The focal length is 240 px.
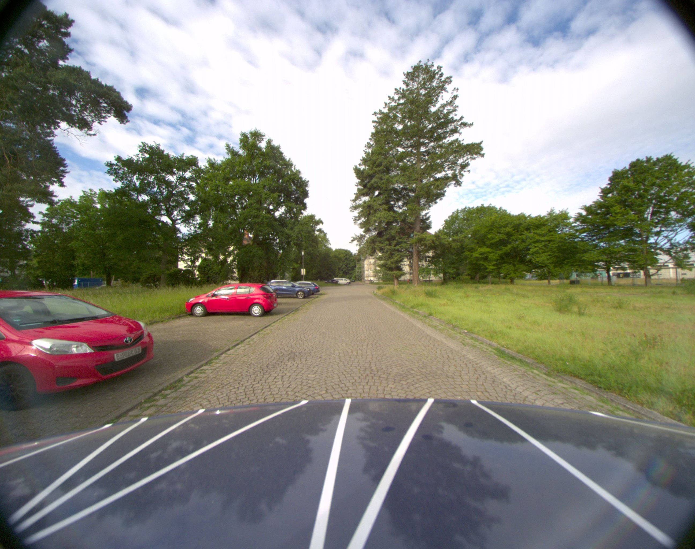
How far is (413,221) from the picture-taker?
95.1 ft

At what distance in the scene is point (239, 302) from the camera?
1062cm

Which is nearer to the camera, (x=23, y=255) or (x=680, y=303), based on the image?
(x=680, y=303)

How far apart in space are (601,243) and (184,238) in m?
47.2

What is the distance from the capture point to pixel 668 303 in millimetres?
11977

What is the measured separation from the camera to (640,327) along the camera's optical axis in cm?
741

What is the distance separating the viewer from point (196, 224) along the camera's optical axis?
1389 inches

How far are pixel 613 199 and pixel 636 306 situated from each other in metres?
15.9

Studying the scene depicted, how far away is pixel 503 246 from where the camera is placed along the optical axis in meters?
34.1

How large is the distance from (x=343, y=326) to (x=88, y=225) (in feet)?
169

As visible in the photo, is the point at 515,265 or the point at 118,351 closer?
the point at 118,351

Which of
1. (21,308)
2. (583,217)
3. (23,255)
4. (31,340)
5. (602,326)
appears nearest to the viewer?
(31,340)

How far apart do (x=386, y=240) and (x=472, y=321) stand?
84.2ft

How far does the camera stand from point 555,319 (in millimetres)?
8763

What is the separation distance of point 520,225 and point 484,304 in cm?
2851

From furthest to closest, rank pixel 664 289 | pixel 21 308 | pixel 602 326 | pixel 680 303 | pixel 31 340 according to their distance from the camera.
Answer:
pixel 664 289
pixel 680 303
pixel 602 326
pixel 21 308
pixel 31 340

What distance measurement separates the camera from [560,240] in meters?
28.7

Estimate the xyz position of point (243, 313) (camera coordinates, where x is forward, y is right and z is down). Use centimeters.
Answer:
(1066, -463, 158)

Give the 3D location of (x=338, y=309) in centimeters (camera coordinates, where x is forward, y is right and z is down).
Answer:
(1329, -59, 174)

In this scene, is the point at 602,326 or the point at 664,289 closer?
the point at 602,326

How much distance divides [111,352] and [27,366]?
0.77 metres

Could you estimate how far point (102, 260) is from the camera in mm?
43513

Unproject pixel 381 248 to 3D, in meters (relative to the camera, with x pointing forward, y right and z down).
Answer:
(32.58, 4.41, -3.86)
